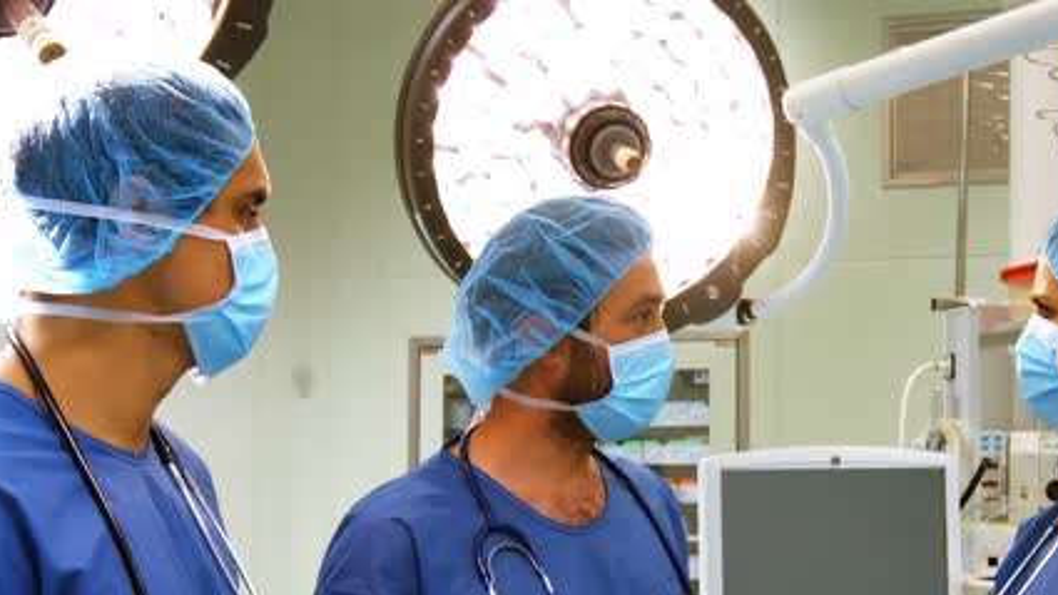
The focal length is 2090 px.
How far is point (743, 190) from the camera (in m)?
2.364
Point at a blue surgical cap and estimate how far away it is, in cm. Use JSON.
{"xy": [128, 160], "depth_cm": 176.3}
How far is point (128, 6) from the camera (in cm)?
198.4
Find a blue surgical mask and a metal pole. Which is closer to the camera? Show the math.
Blue surgical mask: at (215, 319), depth ≈ 181.0 cm
Metal pole: at (964, 190), depth ≈ 342.2 cm
Compare the depths: 181.0 < 342.2
Closer: blue surgical mask
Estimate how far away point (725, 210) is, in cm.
237.1
